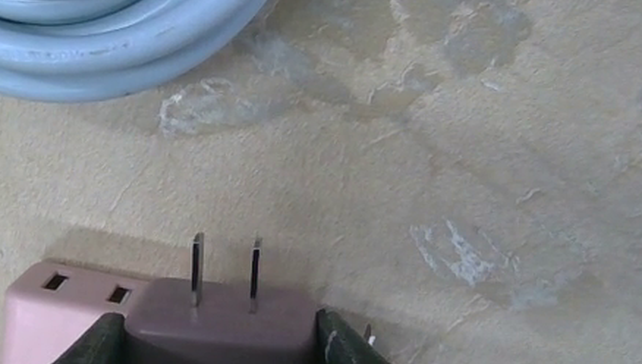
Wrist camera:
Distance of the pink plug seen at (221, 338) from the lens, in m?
0.13 m, roughly.
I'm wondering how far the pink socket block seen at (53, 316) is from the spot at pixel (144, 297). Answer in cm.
3 cm or so.
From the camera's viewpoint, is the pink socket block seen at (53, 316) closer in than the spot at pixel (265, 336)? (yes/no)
No
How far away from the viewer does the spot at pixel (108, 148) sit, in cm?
Depth: 17 cm.
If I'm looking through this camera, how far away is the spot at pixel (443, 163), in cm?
Close to 17 cm.
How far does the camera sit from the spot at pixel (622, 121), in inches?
Around 7 in.
